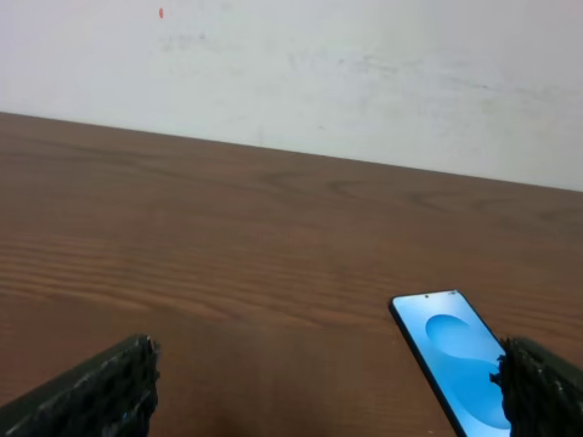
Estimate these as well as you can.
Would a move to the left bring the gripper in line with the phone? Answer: No.
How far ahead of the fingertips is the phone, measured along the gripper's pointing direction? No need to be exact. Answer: 17 centimeters.
